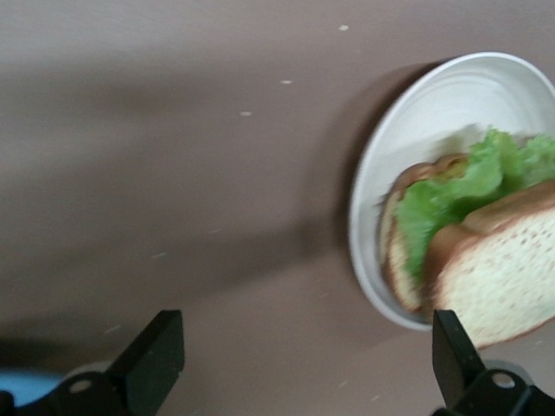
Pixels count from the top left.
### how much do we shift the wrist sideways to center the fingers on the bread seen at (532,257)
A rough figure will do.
136 mm to the right

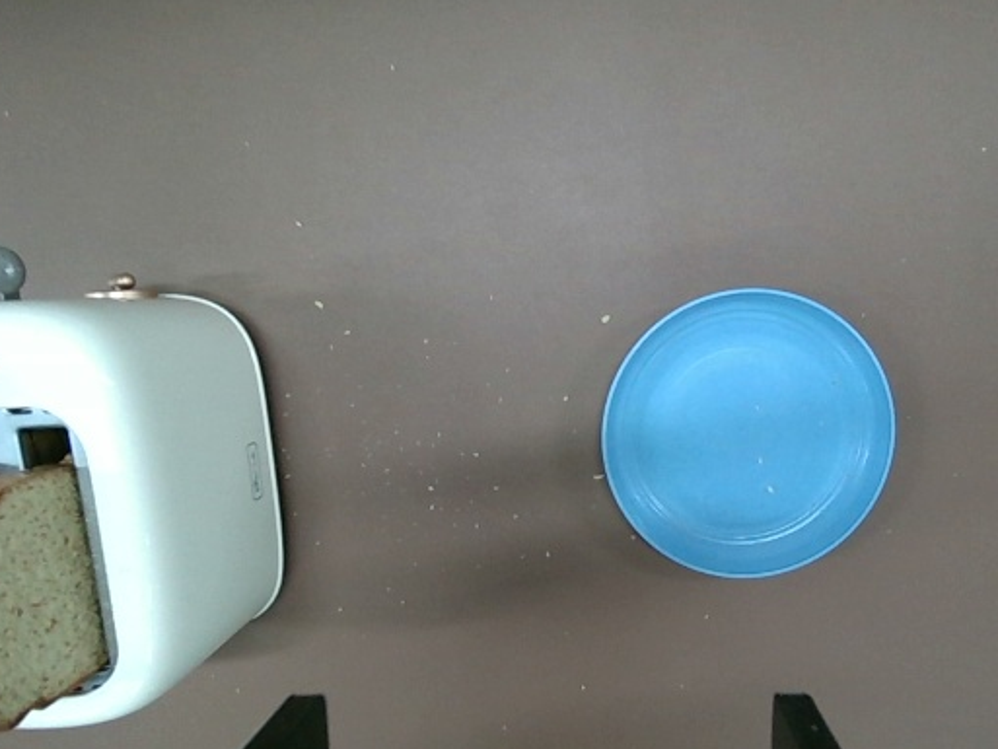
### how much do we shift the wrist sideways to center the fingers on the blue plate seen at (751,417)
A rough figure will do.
115 mm to the right

